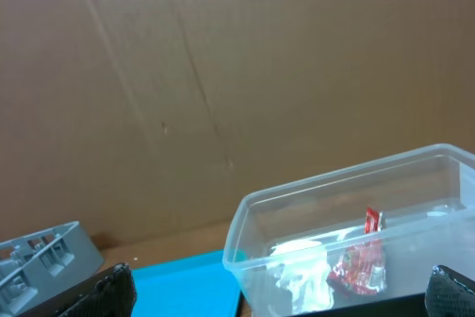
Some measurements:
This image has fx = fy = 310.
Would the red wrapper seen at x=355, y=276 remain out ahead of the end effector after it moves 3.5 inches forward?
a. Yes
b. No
a
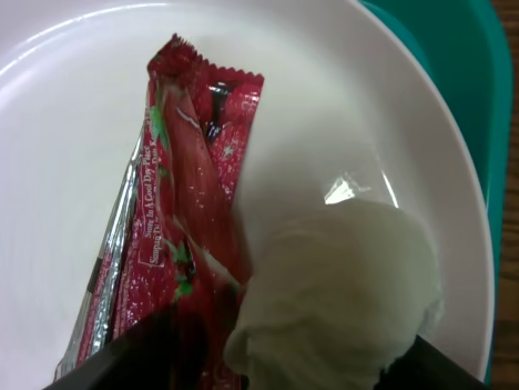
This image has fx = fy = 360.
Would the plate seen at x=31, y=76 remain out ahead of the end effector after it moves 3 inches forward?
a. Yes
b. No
b
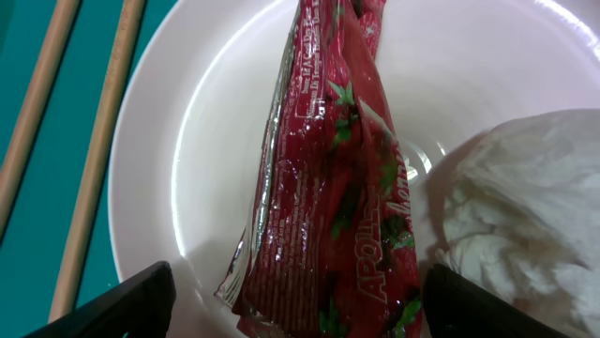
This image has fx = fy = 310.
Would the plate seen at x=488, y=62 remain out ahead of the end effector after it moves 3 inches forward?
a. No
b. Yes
a
